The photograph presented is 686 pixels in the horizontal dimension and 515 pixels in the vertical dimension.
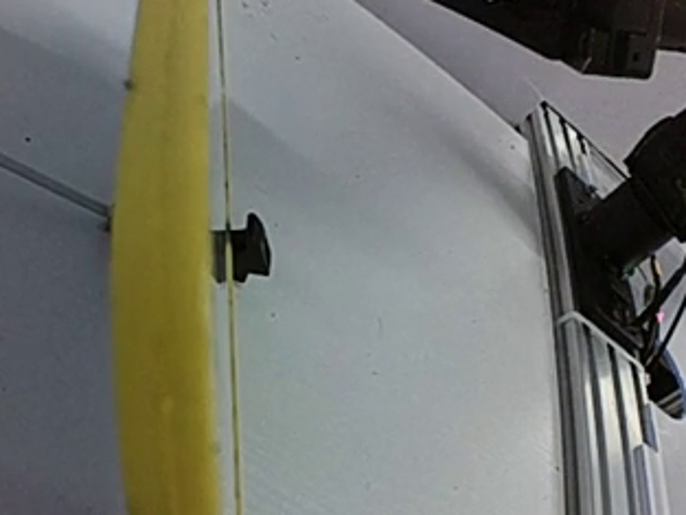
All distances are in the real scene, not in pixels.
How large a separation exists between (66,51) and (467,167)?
32.9cm

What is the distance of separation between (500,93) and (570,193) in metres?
0.141

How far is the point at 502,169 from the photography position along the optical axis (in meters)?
0.625

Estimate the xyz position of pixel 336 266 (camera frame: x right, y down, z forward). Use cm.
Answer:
(-0.3, 0.5, 39.1)

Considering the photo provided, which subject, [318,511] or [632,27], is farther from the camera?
[318,511]

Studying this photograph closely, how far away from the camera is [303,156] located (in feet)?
1.420

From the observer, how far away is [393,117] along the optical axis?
0.547 meters

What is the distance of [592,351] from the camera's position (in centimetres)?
50.6

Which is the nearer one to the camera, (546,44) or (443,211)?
(546,44)

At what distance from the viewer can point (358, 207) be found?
0.438 meters

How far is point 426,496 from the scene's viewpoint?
0.332 meters

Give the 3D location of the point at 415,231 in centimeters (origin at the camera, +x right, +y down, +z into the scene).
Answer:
(4.5, -1.6, 46.6)

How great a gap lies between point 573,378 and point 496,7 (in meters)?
0.280

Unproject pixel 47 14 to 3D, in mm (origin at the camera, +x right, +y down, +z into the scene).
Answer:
(-155, -132, 363)

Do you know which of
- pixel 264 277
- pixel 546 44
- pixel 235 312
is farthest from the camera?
pixel 264 277

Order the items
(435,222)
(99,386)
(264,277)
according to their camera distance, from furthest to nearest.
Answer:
(435,222) > (264,277) > (99,386)

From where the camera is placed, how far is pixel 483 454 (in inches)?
14.84

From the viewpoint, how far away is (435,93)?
0.633 m

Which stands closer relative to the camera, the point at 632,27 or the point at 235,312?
the point at 632,27

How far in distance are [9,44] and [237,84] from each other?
14.7cm

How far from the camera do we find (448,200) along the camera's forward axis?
52.1 cm

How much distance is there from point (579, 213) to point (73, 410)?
488mm

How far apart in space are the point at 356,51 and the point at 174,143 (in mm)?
544
